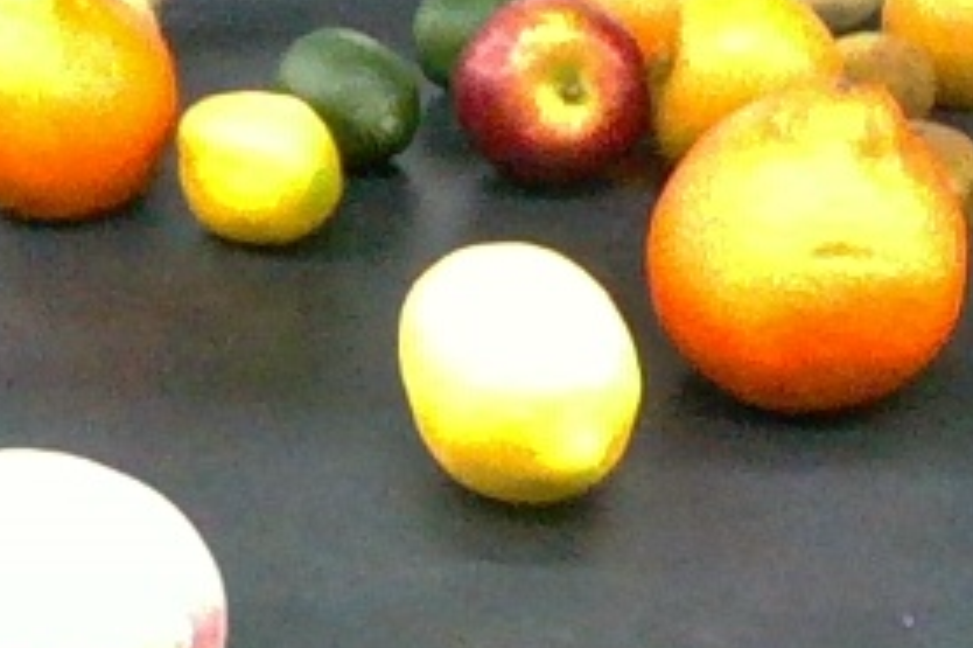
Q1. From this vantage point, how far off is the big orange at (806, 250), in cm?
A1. roughly 40.0 cm

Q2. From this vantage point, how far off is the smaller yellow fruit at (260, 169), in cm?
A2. roughly 52.5 cm

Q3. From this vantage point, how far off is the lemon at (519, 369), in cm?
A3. roughly 36.7 cm

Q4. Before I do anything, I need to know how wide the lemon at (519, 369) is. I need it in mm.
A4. roughly 66 mm

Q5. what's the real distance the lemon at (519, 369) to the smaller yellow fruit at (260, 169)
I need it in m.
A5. roughly 0.204 m

